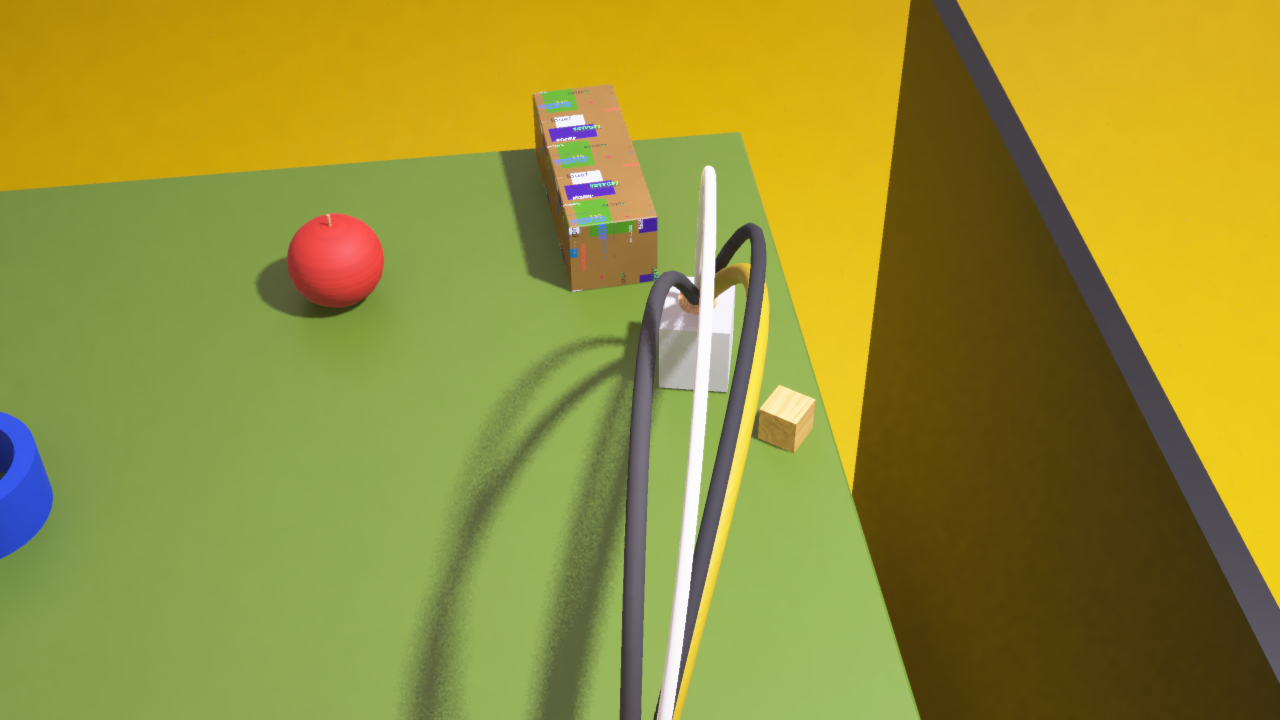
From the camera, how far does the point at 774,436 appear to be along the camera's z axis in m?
1.16

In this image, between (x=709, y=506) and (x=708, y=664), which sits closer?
(x=709, y=506)

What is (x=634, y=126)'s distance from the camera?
2705 millimetres

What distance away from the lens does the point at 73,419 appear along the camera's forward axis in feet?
3.91

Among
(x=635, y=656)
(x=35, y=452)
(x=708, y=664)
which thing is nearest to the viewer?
(x=635, y=656)

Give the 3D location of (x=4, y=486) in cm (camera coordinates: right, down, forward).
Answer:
(-41.7, 8.3, 107.7)

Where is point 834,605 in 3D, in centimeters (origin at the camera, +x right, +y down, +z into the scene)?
(12.6, 15.9, 106.1)

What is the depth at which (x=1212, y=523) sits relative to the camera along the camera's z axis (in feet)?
3.01

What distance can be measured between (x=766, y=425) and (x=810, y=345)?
1.16 m

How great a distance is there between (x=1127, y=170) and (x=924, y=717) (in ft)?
4.30

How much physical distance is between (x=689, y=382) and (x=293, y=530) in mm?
303

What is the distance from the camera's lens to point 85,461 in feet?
3.81

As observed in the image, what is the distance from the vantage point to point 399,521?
111.6cm

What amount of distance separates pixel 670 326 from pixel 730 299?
0.173ft

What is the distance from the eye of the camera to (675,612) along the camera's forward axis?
79.4 centimetres

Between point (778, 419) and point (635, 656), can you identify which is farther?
point (778, 419)

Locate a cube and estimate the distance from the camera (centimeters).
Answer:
(786, 418), 114.6 centimeters

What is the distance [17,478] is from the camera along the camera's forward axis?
1082 mm
